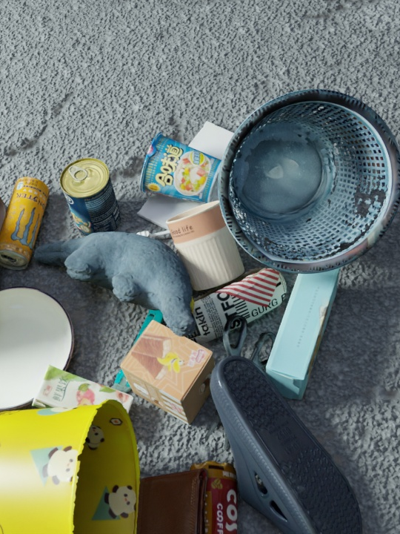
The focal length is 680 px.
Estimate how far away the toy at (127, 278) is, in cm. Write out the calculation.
Edges: (36, 248), (195, 331)
Actual size across the line of sight ≈ 25.4 cm
Size in the image = sqrt((195 - 36)^2 + (331 - 248)^2) = 179 px
Depth = focal length * actual size / size in the image = 680 * 25.4 / 179 = 96.5 cm
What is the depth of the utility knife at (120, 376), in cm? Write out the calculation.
Edges: (158, 310), (119, 390)
Actual size across the line of sight ≈ 12.7 cm
Size in the image = sqrt((158 - 119)^2 + (390 - 310)^2) = 89 px
Depth = focal length * actual size / size in the image = 680 * 12.7 / 89 = 97.0 cm
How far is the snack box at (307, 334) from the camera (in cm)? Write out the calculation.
Edges: (323, 272), (284, 396)
Actual size across the line of sight ≈ 17.2 cm
Size in the image = sqrt((323 - 284)^2 + (396 - 272)^2) = 130 px
Depth = focal length * actual size / size in the image = 680 * 17.2 / 130 = 90.0 cm
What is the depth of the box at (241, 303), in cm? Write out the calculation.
Edges: (191, 339), (286, 293)
Actual size across the line of sight ≈ 14.7 cm
Size in the image = sqrt((286 - 191)^2 + (339 - 293)^2) = 106 px
Depth = focal length * actual size / size in the image = 680 * 14.7 / 106 = 94.3 cm
